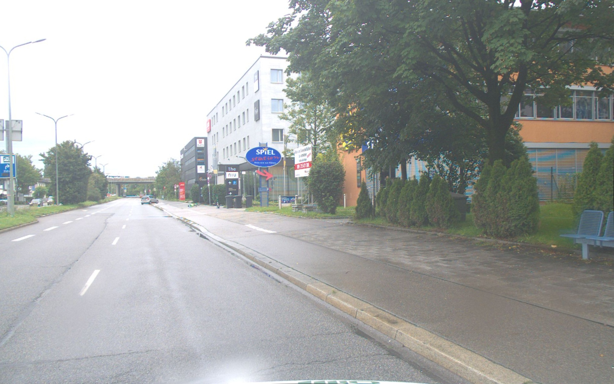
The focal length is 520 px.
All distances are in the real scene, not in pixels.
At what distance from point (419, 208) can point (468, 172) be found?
7616 mm

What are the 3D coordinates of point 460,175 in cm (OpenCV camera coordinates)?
(639, -56, 2221)

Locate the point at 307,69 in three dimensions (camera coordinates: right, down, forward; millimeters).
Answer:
(-125, -3412, 15549)

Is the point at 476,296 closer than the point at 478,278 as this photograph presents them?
Yes

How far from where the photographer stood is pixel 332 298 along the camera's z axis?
294 inches

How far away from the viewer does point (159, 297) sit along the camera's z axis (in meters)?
7.94

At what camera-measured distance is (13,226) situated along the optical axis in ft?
81.0

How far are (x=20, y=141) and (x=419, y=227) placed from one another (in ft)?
102

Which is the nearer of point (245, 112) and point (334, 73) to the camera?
point (334, 73)

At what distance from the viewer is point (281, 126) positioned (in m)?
56.8

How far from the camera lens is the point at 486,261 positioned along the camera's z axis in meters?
9.41

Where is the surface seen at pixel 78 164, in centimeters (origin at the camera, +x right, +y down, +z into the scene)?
(-3004, -295, 6641)

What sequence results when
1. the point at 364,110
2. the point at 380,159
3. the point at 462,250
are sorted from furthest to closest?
the point at 364,110 → the point at 380,159 → the point at 462,250

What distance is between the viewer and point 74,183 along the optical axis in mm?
66396

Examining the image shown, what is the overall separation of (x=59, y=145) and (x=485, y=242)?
6566 cm

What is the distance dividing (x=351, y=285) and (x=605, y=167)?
4.72 metres

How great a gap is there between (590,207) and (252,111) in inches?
2123

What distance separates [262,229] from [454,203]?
9.09 meters

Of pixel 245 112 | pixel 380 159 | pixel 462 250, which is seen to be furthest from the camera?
pixel 245 112

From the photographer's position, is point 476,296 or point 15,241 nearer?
point 476,296

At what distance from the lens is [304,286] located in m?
8.59

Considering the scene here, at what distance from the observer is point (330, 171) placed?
2456 cm

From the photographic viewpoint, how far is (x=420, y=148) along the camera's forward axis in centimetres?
1855
